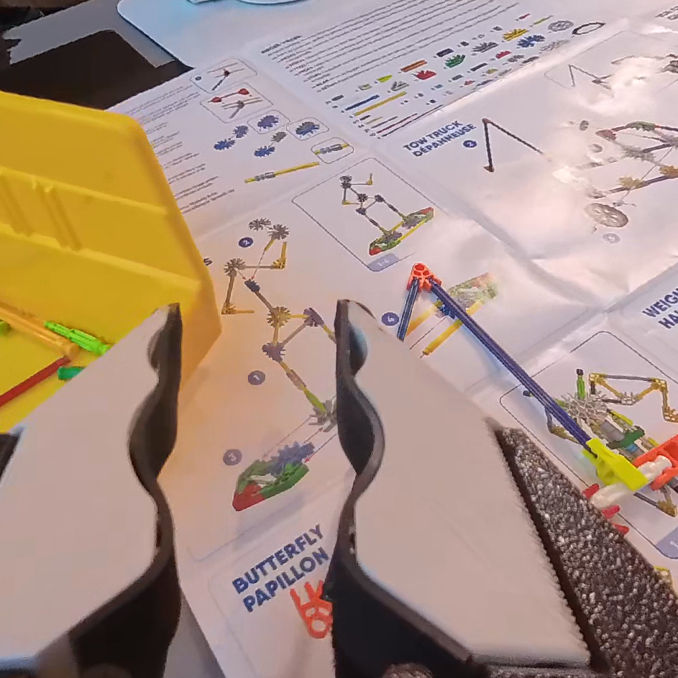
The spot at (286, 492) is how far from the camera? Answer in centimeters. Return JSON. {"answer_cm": 19.4}
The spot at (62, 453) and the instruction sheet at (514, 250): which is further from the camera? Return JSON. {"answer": "instruction sheet at (514, 250)"}
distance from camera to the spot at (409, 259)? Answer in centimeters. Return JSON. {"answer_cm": 26.3}
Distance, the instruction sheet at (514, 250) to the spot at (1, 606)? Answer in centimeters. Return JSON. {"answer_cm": 24.3}
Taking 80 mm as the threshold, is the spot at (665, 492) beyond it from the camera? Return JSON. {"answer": true}
